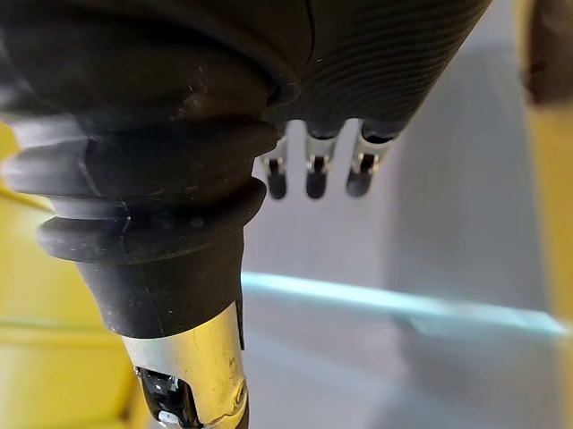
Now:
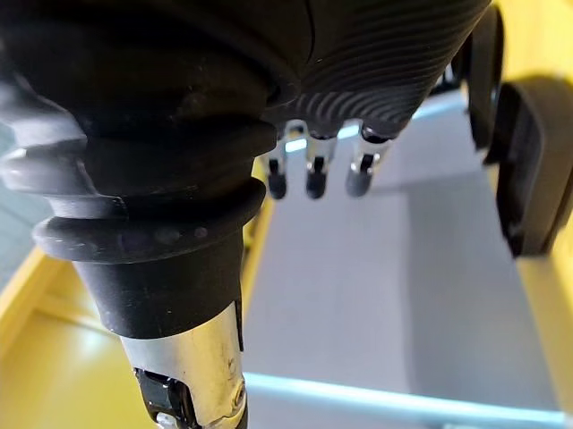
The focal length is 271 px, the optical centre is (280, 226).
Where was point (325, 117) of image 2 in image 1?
on the gripper
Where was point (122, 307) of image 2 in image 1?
on the gripper
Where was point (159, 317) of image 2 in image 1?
on the gripper
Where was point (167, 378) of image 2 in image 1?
on the gripper
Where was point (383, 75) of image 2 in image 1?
on the gripper
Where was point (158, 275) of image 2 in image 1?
on the gripper
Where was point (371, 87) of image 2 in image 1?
on the gripper
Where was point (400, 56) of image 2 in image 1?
on the gripper
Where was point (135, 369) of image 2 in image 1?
on the gripper
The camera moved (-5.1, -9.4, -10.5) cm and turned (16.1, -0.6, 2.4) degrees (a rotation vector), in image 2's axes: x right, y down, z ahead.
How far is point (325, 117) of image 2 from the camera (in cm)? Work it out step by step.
Same point in image 1: it moves with the camera, so can't triangulate
Depth by eye ≈ 8.7 cm
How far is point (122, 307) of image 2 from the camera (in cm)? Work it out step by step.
Same point in image 1: it moves with the camera, so can't triangulate
Depth by eye ≈ 6.6 cm
